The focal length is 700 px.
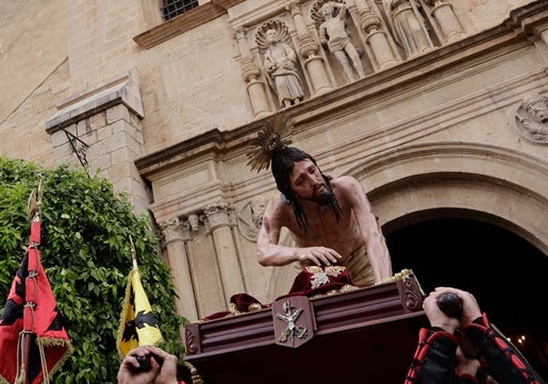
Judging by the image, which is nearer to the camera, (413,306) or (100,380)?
(413,306)

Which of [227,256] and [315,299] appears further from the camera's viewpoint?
[227,256]

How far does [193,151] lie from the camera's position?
33.1ft

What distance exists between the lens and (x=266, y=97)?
10372 millimetres

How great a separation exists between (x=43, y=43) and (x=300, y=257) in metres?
10.8

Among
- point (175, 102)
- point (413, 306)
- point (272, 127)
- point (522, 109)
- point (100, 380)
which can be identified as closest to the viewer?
point (413, 306)

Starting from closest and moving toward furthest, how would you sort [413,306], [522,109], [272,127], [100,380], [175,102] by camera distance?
[413,306]
[272,127]
[100,380]
[522,109]
[175,102]

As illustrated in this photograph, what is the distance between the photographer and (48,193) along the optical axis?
8.03m

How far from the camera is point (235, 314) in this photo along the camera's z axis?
3727 mm

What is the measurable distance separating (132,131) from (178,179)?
123 centimetres

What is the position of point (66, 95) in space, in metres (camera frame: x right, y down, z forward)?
(-3.78, -1.75, 12.26)

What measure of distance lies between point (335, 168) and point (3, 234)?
4.50m

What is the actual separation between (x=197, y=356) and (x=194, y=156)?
6703 mm

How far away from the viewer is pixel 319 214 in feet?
15.0

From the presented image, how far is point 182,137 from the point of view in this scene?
35.2 feet

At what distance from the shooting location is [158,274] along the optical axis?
8405 mm

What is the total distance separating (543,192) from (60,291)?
18.3 ft

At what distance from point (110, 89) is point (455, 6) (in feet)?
17.2

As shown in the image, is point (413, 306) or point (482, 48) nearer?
point (413, 306)

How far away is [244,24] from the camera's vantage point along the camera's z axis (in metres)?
10.9

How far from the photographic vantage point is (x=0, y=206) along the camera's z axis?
773 cm

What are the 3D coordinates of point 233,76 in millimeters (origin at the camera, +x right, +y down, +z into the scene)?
(-640, -1815, 10880)

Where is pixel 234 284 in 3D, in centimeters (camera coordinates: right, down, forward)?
(-56, 119, 944)
